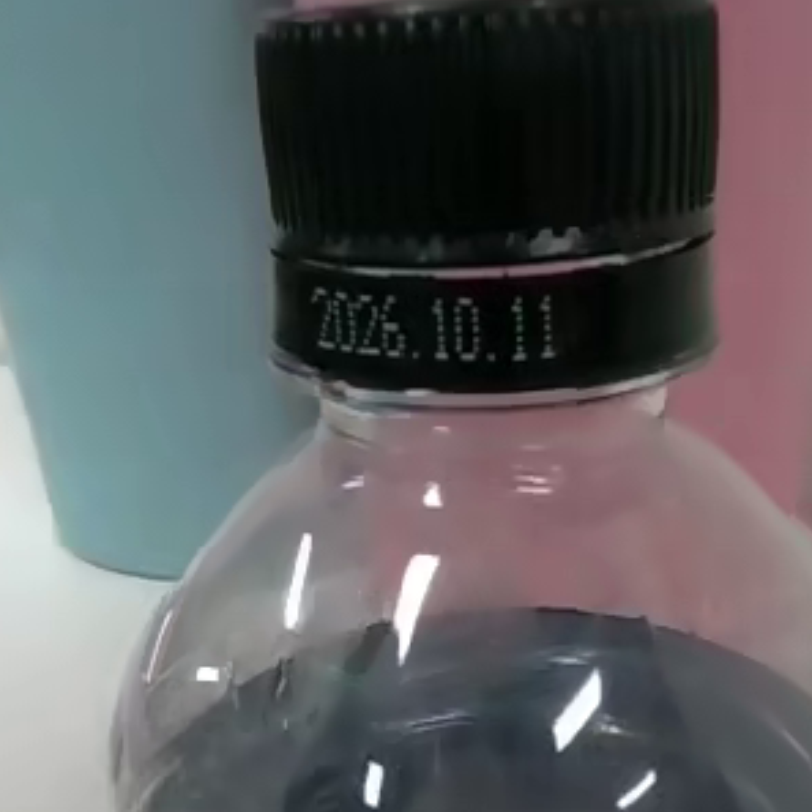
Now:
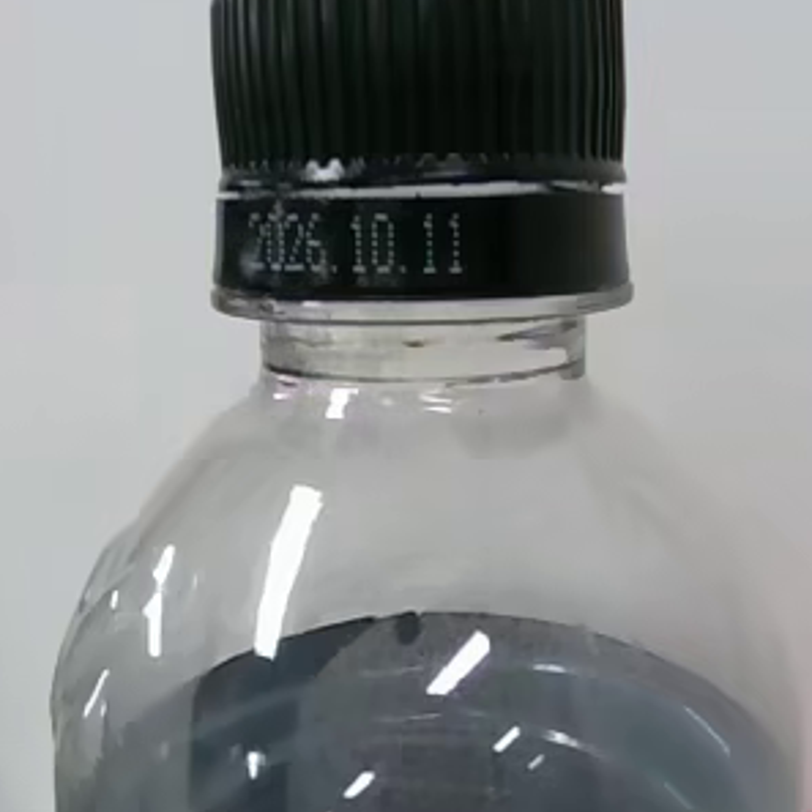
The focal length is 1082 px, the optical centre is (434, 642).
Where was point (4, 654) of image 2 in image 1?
out of view
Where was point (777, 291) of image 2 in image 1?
out of view
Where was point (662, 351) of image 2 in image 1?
out of view
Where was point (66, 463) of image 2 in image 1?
out of view
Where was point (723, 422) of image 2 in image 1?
out of view
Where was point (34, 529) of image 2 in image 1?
out of view
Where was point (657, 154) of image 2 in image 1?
out of view
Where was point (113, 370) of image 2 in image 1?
out of view
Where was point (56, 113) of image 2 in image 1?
out of view
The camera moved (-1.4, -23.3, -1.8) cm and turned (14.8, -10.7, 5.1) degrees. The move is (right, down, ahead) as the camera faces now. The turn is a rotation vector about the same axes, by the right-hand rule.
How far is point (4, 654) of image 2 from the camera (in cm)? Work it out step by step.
Same point in image 1: out of view, so can't triangulate
Depth: about 85.0 cm
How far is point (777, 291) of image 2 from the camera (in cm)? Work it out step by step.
Same point in image 1: out of view, so can't triangulate
Depth: about 34.9 cm
